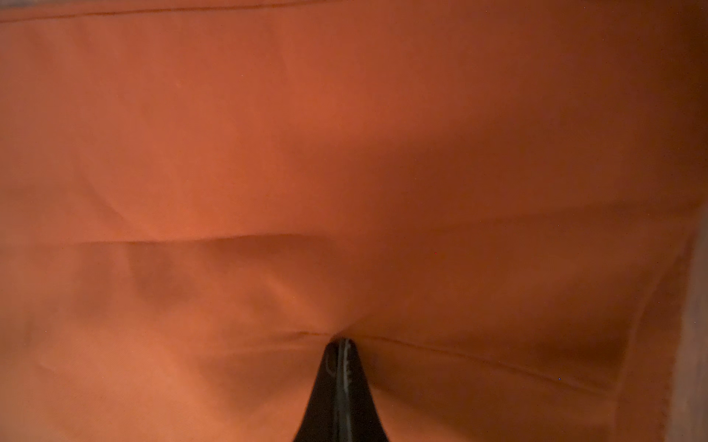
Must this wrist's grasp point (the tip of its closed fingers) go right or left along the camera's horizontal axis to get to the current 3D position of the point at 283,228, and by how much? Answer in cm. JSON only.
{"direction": "left", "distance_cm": 2.4}

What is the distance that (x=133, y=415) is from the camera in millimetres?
110

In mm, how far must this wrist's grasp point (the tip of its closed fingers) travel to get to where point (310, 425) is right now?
37

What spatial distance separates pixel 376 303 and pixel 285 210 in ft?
0.151

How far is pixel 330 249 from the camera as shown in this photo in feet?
0.301

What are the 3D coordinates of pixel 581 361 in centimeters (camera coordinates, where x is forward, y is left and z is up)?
(7.7, -7.4, -4.1)

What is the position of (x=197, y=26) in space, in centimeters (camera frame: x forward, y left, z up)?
(9.2, 5.4, 6.6)

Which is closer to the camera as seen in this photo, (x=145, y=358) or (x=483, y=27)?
(x=483, y=27)

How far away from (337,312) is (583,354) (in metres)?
0.079

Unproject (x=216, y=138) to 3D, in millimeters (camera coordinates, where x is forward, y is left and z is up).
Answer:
(93, 48, 28)

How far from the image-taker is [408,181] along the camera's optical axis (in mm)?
83

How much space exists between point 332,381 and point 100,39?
0.153m

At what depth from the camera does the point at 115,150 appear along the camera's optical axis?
4.10 inches

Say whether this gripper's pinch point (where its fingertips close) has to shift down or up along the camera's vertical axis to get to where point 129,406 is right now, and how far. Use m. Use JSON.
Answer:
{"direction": "down", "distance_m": 0.027}

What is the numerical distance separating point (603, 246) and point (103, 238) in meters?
0.186

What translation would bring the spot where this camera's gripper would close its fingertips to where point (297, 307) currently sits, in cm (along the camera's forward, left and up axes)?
(0.1, 1.9, 1.9)

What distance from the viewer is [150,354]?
0.104 meters

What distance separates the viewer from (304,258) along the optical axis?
94 millimetres

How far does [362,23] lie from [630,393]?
135mm

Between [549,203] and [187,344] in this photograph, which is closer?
[549,203]

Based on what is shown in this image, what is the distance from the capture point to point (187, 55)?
93 mm

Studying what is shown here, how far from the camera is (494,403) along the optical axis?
0.277 ft

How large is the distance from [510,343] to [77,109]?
192 millimetres

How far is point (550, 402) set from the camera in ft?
0.263
